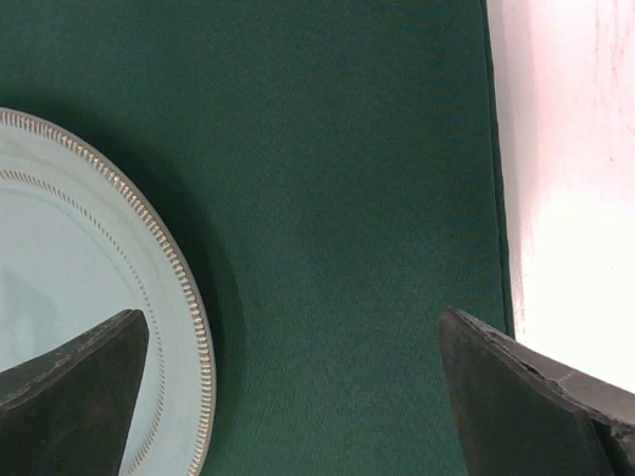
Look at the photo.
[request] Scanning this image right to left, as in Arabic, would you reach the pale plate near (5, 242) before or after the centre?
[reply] after
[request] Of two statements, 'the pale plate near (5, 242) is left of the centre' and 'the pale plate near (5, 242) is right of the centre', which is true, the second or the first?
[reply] the first
